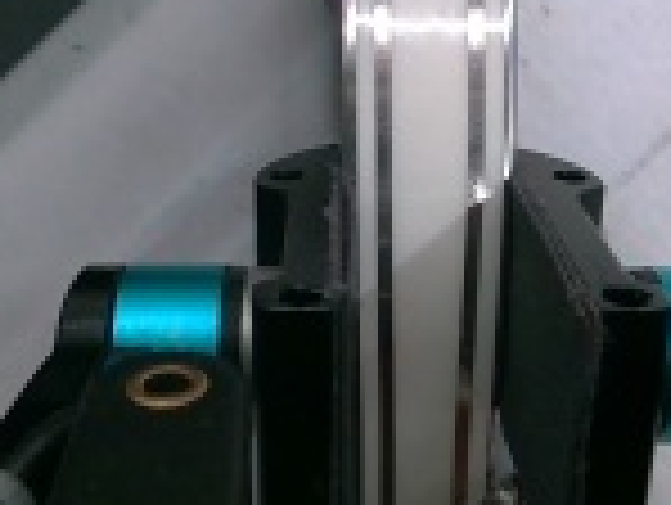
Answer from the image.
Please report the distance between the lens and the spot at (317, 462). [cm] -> about 7.7 centimeters
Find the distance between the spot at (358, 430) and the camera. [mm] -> about 87 millimeters
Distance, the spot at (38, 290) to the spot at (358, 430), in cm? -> about 4.6 centimeters
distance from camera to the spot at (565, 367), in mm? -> about 76 millimeters
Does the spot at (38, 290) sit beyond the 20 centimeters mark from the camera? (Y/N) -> N
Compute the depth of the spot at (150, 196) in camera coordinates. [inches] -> about 4.4 inches
